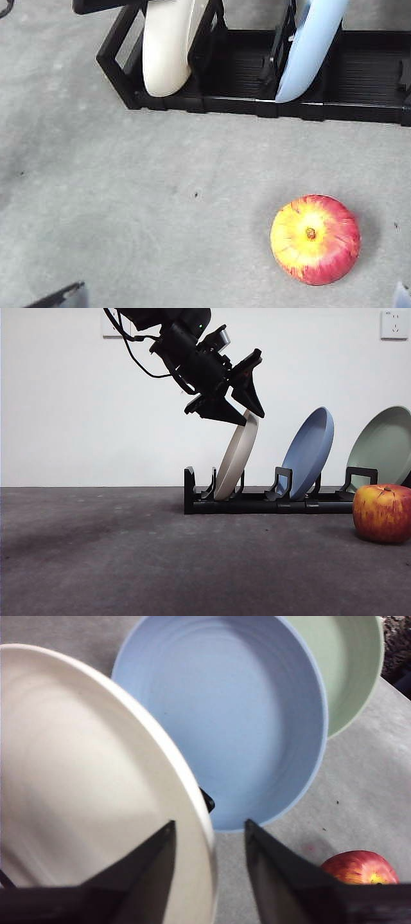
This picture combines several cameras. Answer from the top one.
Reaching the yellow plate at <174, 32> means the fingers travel 65 mm left, 75 mm up and 299 mm forward.
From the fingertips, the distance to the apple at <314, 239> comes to 216 mm.
